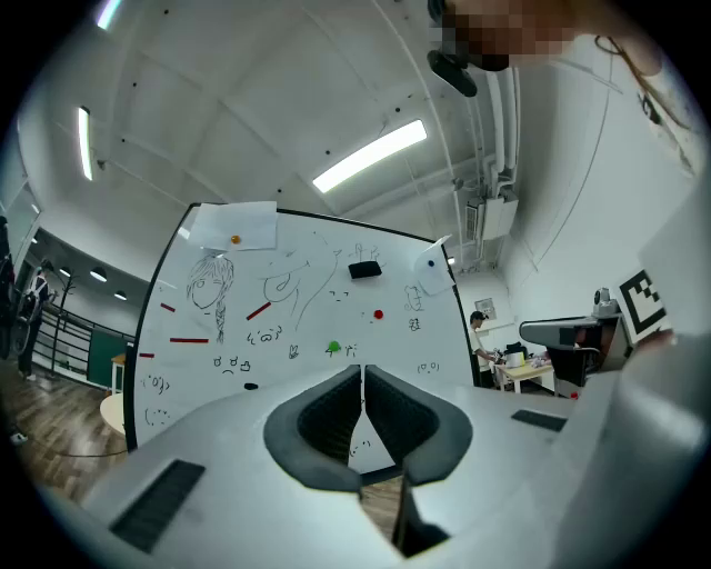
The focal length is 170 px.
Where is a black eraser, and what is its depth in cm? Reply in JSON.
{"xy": [363, 269], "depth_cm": 56.1}
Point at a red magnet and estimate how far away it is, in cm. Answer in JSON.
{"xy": [380, 316], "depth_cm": 54.5}
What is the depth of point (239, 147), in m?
1.65
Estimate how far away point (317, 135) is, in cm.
172.1
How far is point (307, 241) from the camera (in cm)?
57.7
